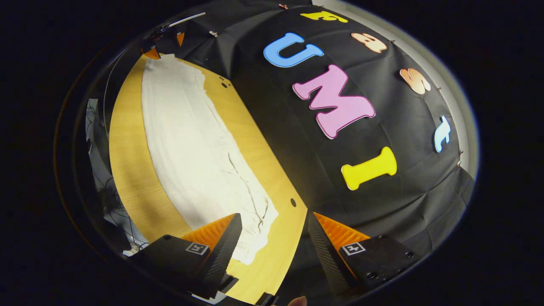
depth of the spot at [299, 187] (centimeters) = 82.6
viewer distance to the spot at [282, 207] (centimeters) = 56.5
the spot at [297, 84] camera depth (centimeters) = 65.3
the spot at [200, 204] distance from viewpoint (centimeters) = 25.7
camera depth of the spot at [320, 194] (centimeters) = 77.5
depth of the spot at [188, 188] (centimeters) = 25.1
